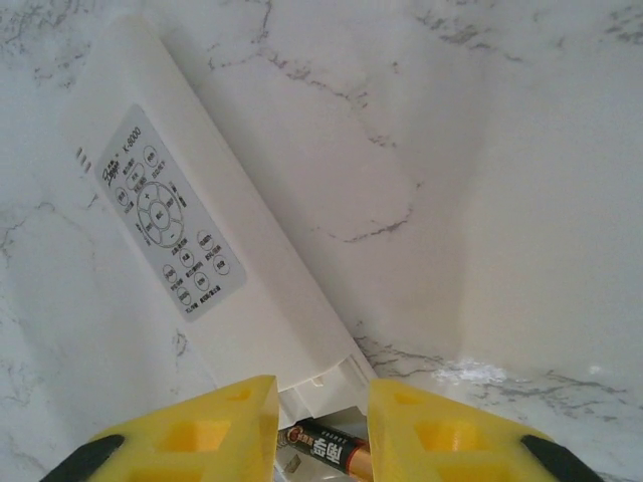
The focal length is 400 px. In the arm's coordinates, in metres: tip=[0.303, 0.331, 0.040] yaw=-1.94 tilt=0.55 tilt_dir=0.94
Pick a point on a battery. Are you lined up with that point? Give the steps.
Battery: at (327, 447)
Going straight down, the gripper lands at: (357, 360)
Error right in the image ≈ -0.007 m
Error up in the image ≈ -0.029 m
Image right, in the arm's axes = (cos(yaw), sin(yaw)) = (cos(-1.94), sin(-1.94)) = (-0.361, -0.933)
Image up, in the arm's axes = (-sin(yaw), cos(yaw)) = (0.933, -0.361)
Move = error right · image right + error up · image up = -0.007 · (-0.361, -0.933) + (-0.029) · (0.933, -0.361) = (-0.025, 0.017) m
Target = tip + move = (0.303, 0.331) + (-0.025, 0.017) = (0.278, 0.348) m
Length of the move = √((-0.025)² + 0.017²) = 0.030 m
Lined up (within 0.02 m)? 0.030 ≥ 0.02, so no
